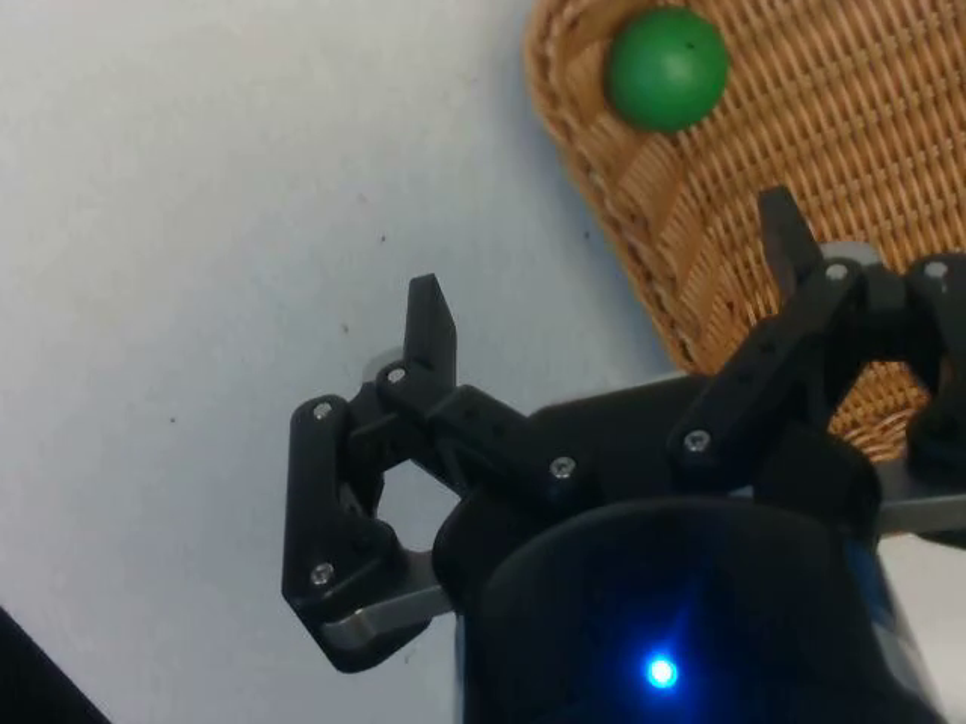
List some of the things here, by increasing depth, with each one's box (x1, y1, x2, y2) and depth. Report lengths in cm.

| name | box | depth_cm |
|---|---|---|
| green ball | [605, 8, 729, 131] | 33.7 |
| brown wicker basket | [525, 0, 966, 460] | 36.6 |

